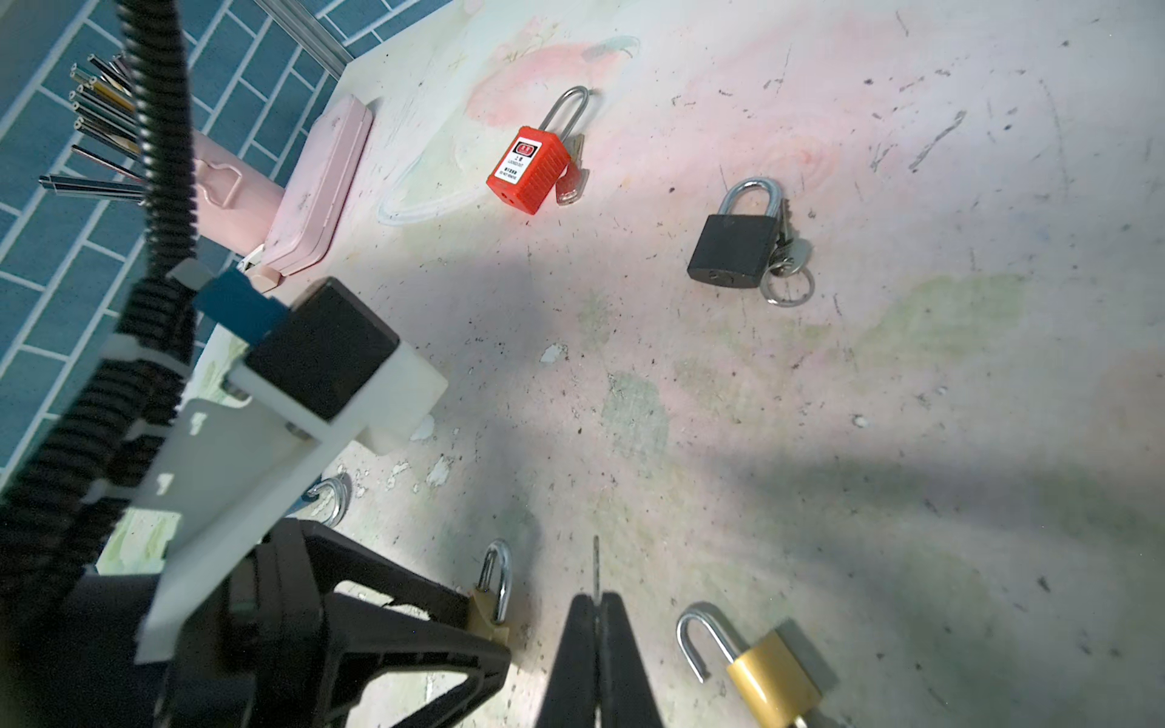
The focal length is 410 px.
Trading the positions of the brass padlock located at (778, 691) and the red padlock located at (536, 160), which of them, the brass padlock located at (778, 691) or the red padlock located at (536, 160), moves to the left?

the brass padlock

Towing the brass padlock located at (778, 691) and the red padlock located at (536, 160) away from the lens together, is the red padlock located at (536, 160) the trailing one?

no

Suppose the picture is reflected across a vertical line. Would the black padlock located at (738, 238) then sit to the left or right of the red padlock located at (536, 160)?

left

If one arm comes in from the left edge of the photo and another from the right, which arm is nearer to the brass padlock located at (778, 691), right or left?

right

